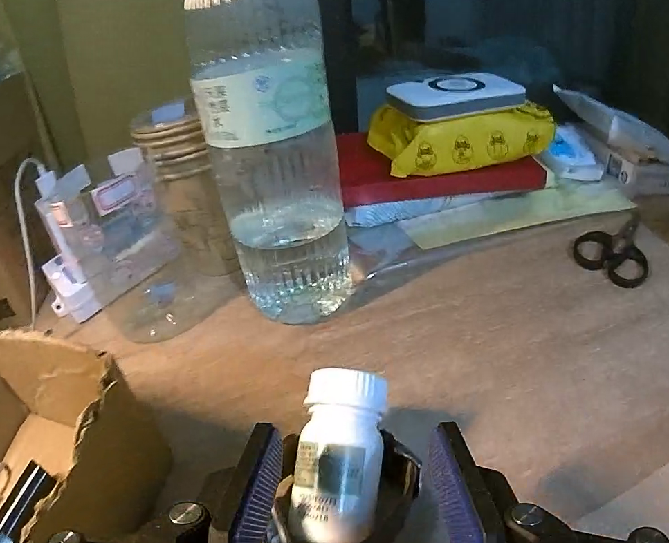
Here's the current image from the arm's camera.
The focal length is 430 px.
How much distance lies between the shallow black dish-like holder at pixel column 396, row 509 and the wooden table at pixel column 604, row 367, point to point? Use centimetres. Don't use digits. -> fourteen centimetres
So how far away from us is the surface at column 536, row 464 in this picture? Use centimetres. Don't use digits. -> fifteen centimetres
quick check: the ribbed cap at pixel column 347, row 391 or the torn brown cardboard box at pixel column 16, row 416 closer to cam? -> the ribbed cap
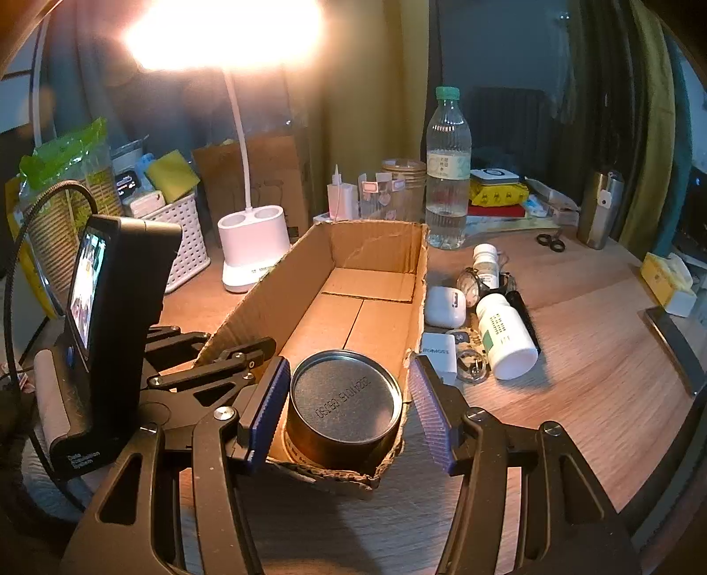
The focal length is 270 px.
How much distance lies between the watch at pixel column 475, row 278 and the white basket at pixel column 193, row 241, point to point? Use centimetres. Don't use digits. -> thirty-six centimetres
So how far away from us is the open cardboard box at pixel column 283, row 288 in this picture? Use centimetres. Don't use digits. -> twenty-five centimetres
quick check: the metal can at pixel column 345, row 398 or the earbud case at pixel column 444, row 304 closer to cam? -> the metal can
